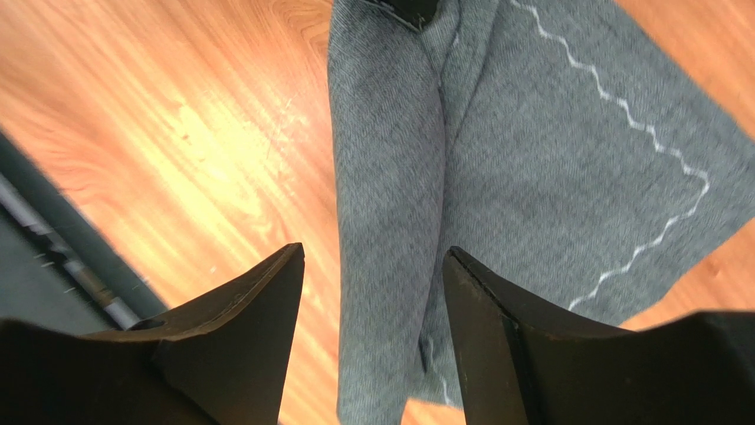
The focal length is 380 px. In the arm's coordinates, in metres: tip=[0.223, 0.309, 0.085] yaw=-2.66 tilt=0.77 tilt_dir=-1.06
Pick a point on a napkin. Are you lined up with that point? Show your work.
Napkin: at (550, 168)
Spot straight below the gripper: (374, 241)
Offset right in the image ≈ 0.095 m
Offset up in the image ≈ 0.034 m
Image right, in the arm's axes = (cos(yaw), sin(yaw)) = (cos(-2.66), sin(-2.66)) = (-0.886, -0.463)
Image up, in the arm's axes = (-sin(yaw), cos(yaw)) = (0.463, -0.886)
Move = offset right · image right + offset up · image up = 0.095 · (-0.886, -0.463) + 0.034 · (0.463, -0.886) = (-0.068, -0.074) m
New position = tip + move = (0.223, 0.309) + (-0.068, -0.074) = (0.155, 0.235) m
Distance to move = √((-0.068)² + (-0.074)²) = 0.100 m
Lined up (within 0.02 m)? 0.100 ≥ 0.02, so no
